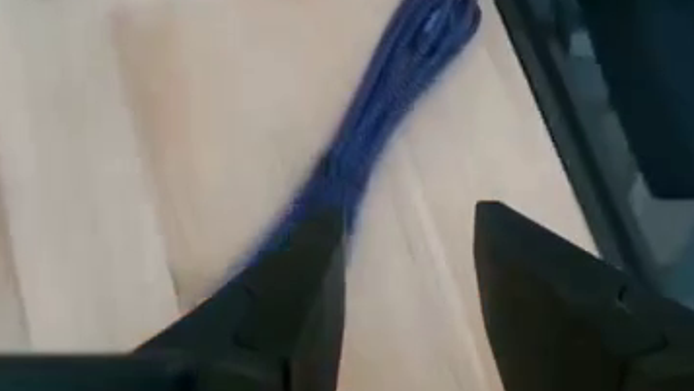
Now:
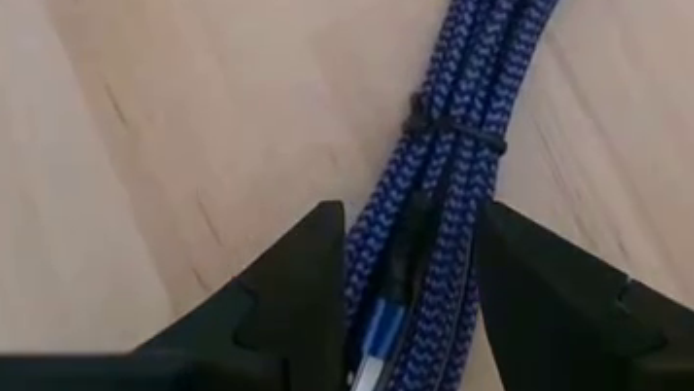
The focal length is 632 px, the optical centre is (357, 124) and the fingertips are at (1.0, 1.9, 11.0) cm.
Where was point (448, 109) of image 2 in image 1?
[341, 159]
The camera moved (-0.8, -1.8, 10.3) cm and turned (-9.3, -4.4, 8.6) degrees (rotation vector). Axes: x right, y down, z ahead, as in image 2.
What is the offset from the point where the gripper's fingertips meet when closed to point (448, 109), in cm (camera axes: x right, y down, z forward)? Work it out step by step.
Same point in image 1: (341, 159)
Lens distortion: small
Corrected for the turn = (341, 159) rotated by (9.3, 4.4, -8.6) degrees = (387, 55)
Disparity in x = 387 − 448 = -61 px
Pixels from centre = 387 − 357 = 30 px
Depth = (focal length × move right − pixels from centre × move ahead) ÷ disparity = (632 × (-0.8) − 30 × 10.3) ÷ (-61) = (-505.6 − 309) ÷ (-61) = -814.6 ÷ (-61) = 13.4 cm
Right of the camera = (x − centre x) × depth ÷ focal length = (448 − 357) × 13.4 ÷ 632 = 1.9 cm
Down from the camera = (y − centre y) × depth ÷ focal length = (109 − 124) × 13.4 ÷ 632 = -0.3 cm
Offset = (right, down, depth) − fingertips = (1.9, -0.3, 13.4) − (1.0, 1.9, 11.0) = (0.9, -2.2, 2.4) cm
Between the fingers? no
